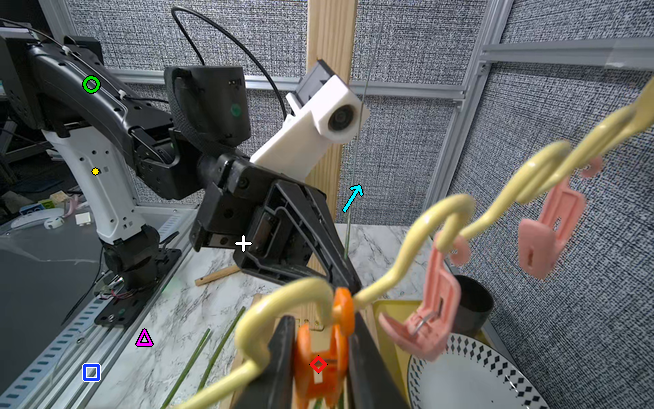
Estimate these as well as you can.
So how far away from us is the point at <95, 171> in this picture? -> The point at <95, 171> sits about 39.0 centimeters away.
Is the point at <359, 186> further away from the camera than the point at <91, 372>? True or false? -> True.
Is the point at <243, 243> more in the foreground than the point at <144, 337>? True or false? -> True.
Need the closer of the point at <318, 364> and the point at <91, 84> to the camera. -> It's the point at <318, 364>.
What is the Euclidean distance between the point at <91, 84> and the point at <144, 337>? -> That's roughly 42.1 centimeters.
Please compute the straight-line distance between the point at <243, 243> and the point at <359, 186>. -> Somewhere around 63.8 centimeters.
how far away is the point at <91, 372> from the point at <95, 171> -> Just about 32.0 centimeters.
